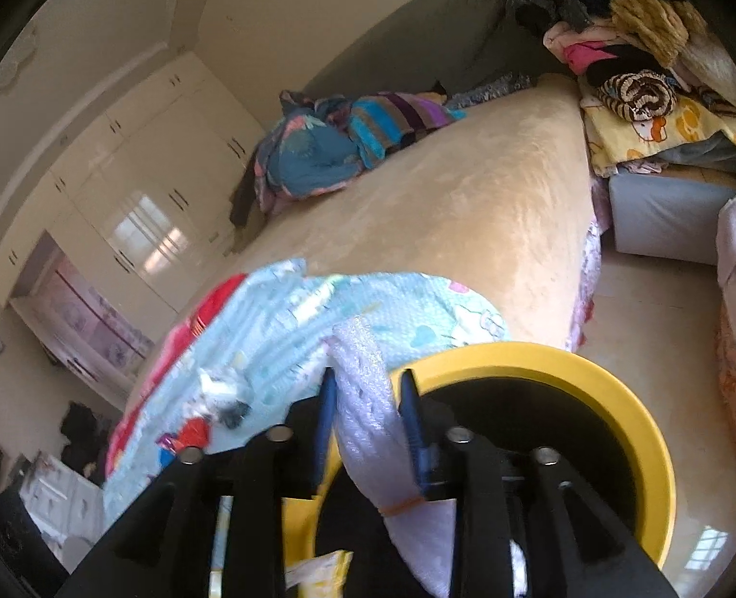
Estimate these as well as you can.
Input: Compare the depth of point (527, 500) and point (213, 244). Which is farther?
Output: point (213, 244)
Input: Compare the depth of point (196, 381) and point (357, 66). Which is farther?
Output: point (357, 66)
Input: Compare the depth of point (128, 423) and point (309, 502). Which is farther?
Output: point (128, 423)
Input: Guess how far point (143, 415) is from the lens. (Unit: cm)
Output: 59.8 cm
